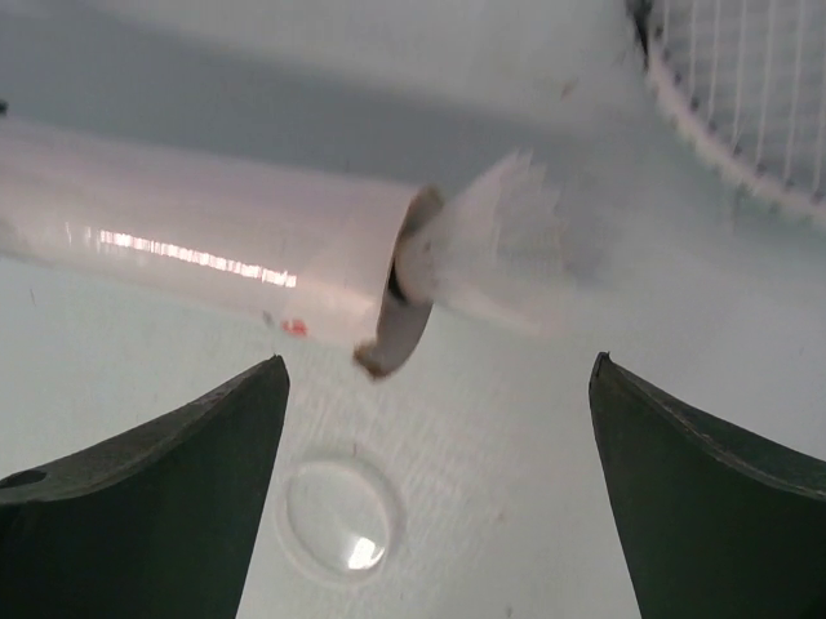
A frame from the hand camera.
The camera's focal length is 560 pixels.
**Question:** tool tip to the long white tube near (265, 239), distance please
(in cm) A rough figure will do.
**Answer:** 8 cm

**Question:** How far is the white shuttlecock near (480, 261) from my fingertips? (in cm) A rough figure will do.
**Answer:** 5 cm

